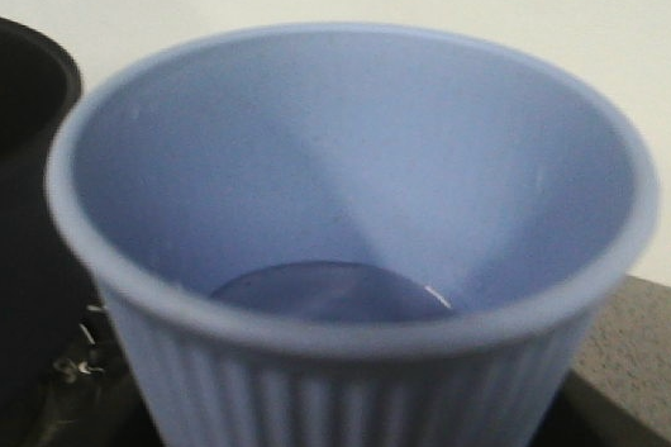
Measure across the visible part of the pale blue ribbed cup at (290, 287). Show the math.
Physical span ≈ 6.4 cm
Opposite edges: (99, 287), (613, 287)
Span in pixels = 613 - 99 = 514 px
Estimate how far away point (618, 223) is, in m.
0.088
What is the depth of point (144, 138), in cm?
11.0
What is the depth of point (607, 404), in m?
0.096
